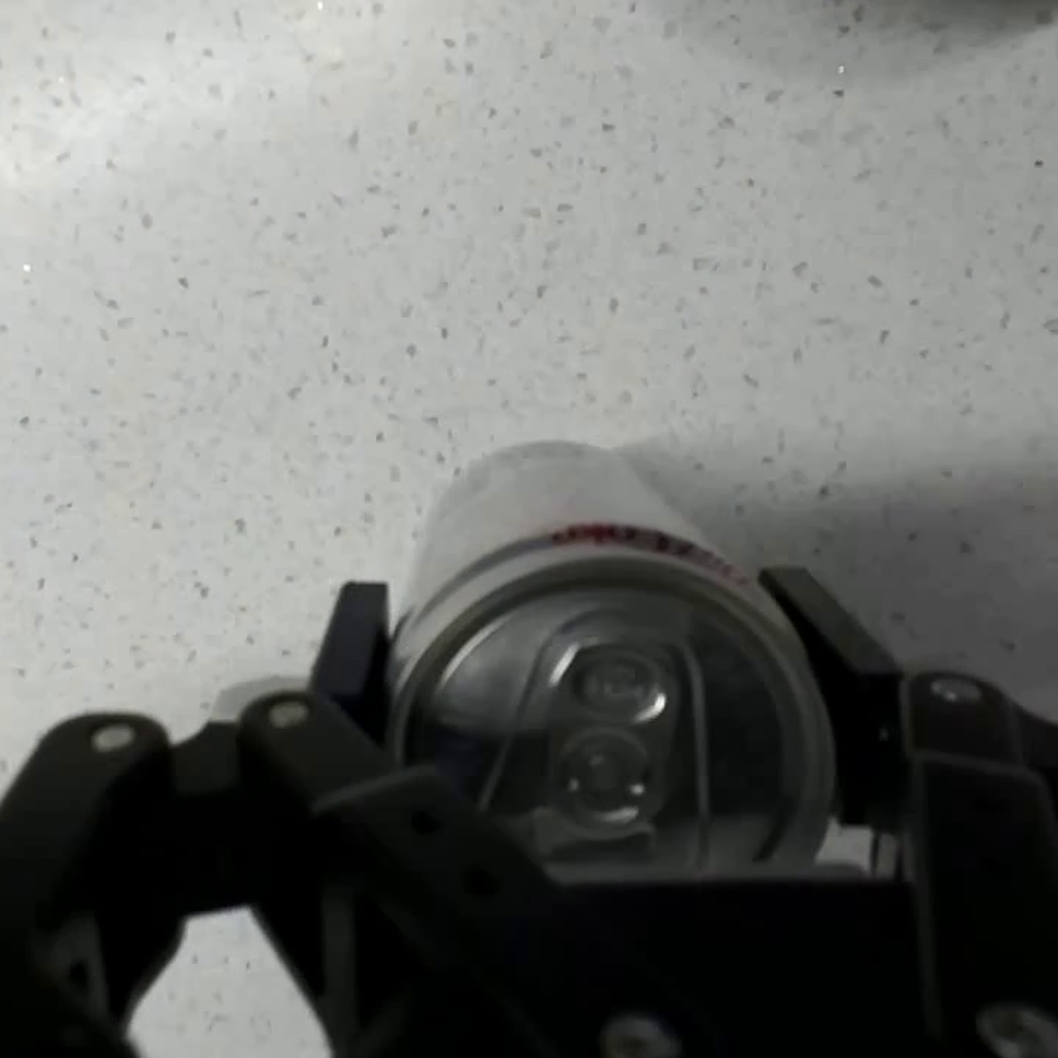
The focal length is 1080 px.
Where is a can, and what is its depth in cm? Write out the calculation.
Position in the image: (603, 681)
Edges: (392, 643), (809, 666)
Size in the image = √((809 − 392)² + (666 − 643)²) = 418 px
Actual size ≈ 5.2 cm
Distance from the camera = focal length × actual size / size in the image = 1080 × 5.2 / 418 = 13.4 cm
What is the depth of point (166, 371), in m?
0.27
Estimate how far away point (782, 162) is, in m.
0.23
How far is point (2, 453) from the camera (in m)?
0.28
